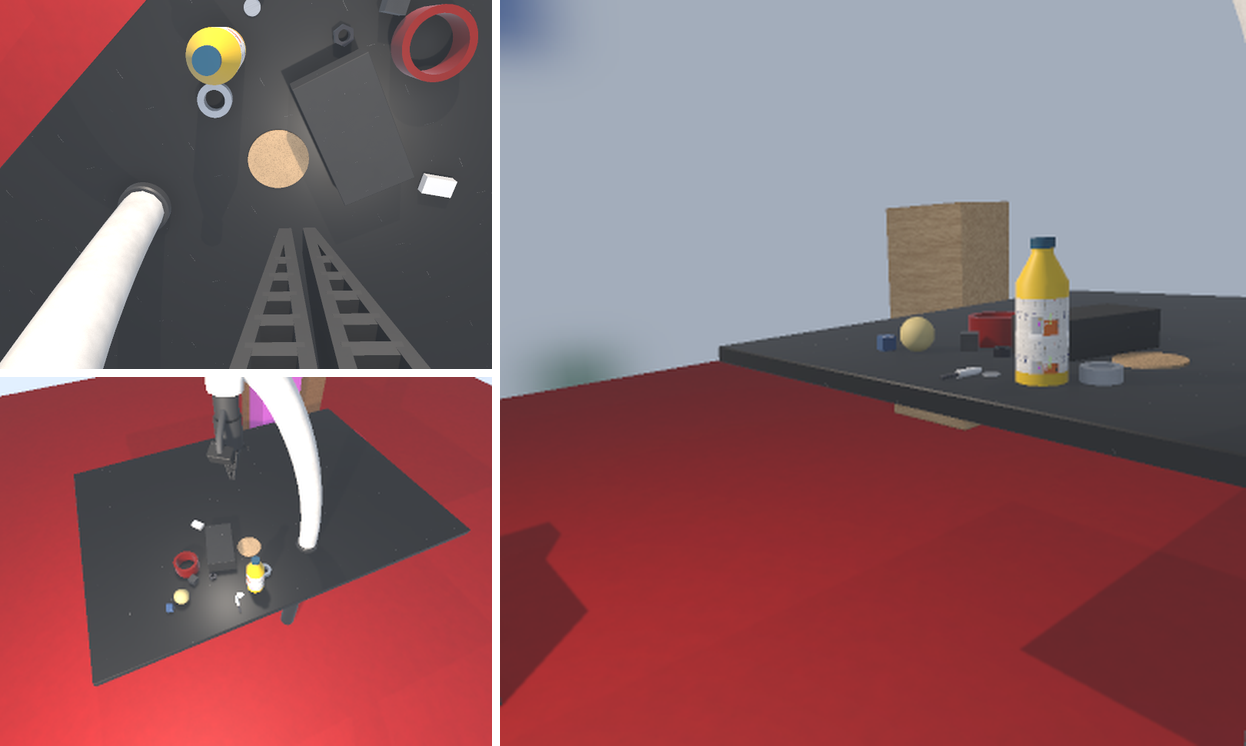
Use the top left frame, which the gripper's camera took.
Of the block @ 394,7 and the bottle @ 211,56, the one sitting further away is the block.
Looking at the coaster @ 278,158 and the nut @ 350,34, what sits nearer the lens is the nut.
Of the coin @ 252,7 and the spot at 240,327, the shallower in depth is the coin @ 252,7.
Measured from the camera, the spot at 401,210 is twenty-five inches away.
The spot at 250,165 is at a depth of twenty-four inches.
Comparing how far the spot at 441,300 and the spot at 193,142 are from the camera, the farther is the spot at 441,300.
